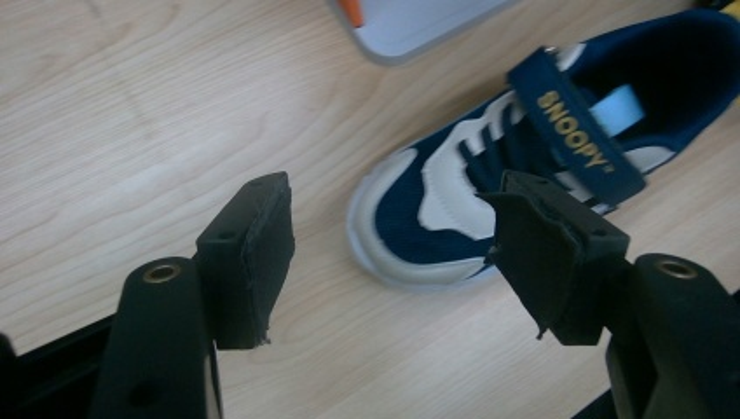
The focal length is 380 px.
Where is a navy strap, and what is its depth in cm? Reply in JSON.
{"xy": [566, 126], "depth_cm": 16.6}
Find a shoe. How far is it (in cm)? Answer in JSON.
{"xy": [613, 100], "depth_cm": 20.3}
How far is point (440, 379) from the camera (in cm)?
22.6
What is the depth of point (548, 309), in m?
0.085
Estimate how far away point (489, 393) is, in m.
0.227
